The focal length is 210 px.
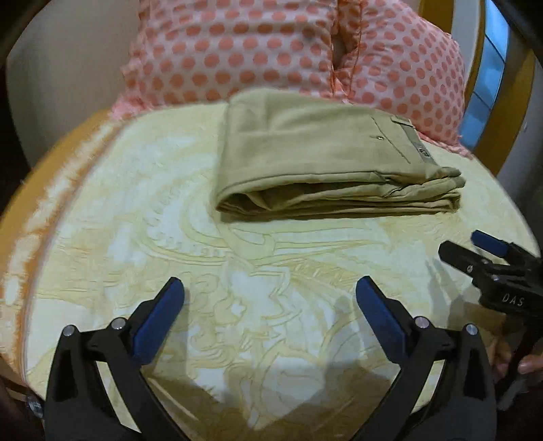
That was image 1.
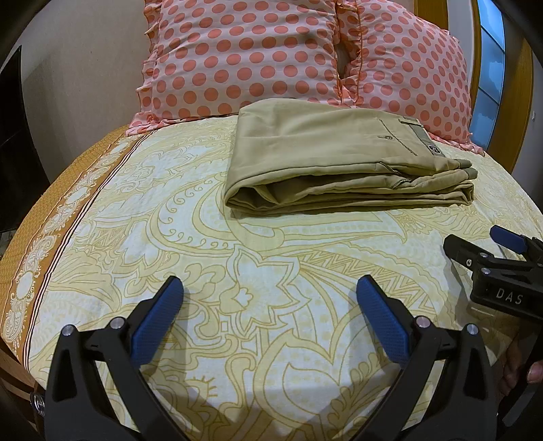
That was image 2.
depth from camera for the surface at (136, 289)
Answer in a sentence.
The camera is 11 cm from the surface at (136, 289).

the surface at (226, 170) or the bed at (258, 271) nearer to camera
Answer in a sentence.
The bed at (258, 271) sits closer.

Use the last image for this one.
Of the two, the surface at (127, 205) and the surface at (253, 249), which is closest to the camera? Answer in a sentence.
The surface at (253, 249) is closest.

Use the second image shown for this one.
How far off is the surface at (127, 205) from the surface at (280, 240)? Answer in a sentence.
It comes to 15 cm.

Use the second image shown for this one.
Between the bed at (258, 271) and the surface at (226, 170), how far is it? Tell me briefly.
approx 13 cm

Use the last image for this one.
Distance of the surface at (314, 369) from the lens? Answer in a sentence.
The camera is 8 cm from the surface at (314, 369).

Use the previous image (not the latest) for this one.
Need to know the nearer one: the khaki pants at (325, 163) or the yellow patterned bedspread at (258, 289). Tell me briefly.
Closer: the yellow patterned bedspread

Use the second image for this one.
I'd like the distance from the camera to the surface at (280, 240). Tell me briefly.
About 14 cm from the camera.

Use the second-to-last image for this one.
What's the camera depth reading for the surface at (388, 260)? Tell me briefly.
About 14 cm.

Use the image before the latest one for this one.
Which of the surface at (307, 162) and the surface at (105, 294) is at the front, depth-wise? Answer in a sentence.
It's the surface at (105, 294).

